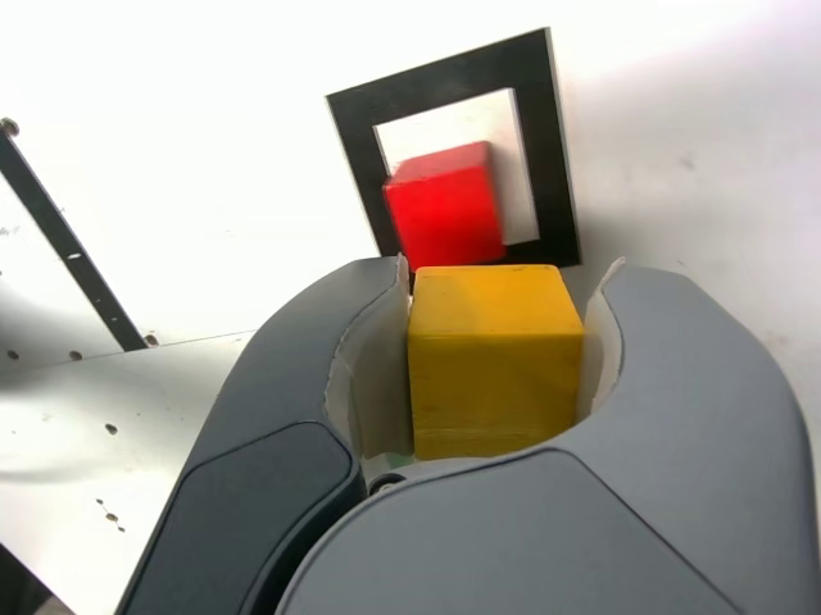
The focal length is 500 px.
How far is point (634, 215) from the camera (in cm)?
22.8
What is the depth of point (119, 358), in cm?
32.8
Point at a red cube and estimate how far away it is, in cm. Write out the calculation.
Pixel: (440, 197)
Edges: (391, 215), (494, 200)
Size in pixels = √((494 - 391)² + (215 - 200)²) = 104 px
Actual size ≈ 4.2 cm
Depth = focal length × actual size / size in pixels = 500 × 4.2 / 104 = 20.2 cm
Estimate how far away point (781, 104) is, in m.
0.20
